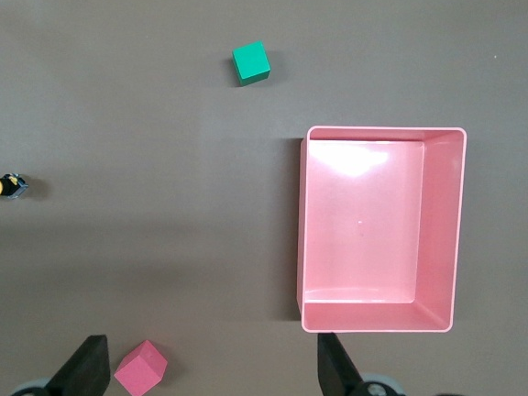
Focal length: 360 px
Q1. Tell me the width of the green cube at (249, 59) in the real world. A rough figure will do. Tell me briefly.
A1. The real width of the green cube at (249, 59) is roughly 2in.

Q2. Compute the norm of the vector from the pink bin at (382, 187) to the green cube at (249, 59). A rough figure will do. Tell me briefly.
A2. The pink bin at (382, 187) and the green cube at (249, 59) are 13in apart.

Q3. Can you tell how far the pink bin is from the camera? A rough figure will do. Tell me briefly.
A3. In this image, the depth of the pink bin is roughly 25in.

